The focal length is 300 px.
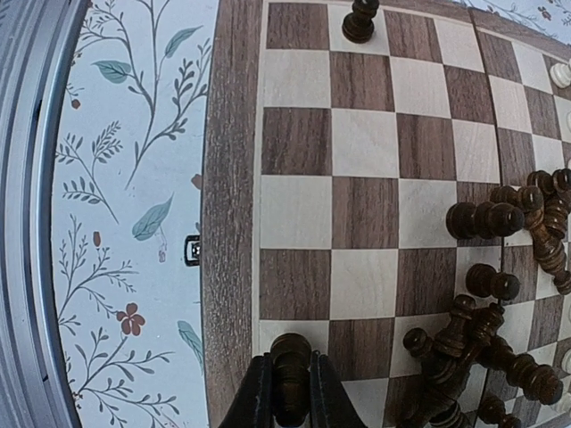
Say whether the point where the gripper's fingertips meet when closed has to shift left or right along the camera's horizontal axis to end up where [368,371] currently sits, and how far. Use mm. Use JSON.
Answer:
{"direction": "right", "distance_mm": 35}

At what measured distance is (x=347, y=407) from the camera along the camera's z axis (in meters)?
0.062

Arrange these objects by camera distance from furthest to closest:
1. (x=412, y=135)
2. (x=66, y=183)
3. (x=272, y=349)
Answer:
1. (x=66, y=183)
2. (x=412, y=135)
3. (x=272, y=349)

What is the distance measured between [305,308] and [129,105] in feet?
0.474

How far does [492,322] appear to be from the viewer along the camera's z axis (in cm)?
11.1

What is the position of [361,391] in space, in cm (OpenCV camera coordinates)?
(3.4, 8.3, 12.1)

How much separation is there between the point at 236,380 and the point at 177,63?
0.555 ft

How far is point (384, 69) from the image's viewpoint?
5.06 inches

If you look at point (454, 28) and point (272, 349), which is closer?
point (272, 349)

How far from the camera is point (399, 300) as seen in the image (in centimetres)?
12.3

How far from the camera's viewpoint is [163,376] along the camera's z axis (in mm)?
144

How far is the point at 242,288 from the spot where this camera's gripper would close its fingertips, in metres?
0.042

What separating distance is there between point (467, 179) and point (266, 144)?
3.73 inches

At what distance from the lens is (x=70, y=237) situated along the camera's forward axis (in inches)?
5.81

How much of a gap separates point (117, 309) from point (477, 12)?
275 millimetres

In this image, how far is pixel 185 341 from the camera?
0.146 meters

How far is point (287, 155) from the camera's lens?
0.126 meters

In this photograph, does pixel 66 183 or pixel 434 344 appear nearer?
pixel 434 344

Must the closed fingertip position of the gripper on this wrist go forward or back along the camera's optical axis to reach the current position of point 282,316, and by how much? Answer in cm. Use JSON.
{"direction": "forward", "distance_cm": 3.0}

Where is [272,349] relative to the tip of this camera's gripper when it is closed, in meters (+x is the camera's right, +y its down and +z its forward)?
(-0.007, -0.001, 0.014)

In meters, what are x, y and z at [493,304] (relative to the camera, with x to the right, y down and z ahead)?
(0.097, 0.043, 0.116)

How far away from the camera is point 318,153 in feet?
0.415

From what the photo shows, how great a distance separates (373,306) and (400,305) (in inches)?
0.49

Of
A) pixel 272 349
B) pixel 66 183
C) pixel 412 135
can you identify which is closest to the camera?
pixel 272 349

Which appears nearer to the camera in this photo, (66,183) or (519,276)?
(519,276)

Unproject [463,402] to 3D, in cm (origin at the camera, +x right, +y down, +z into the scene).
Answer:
(9.3, 10.1, 12.0)

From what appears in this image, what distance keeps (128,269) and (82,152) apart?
0.076 m
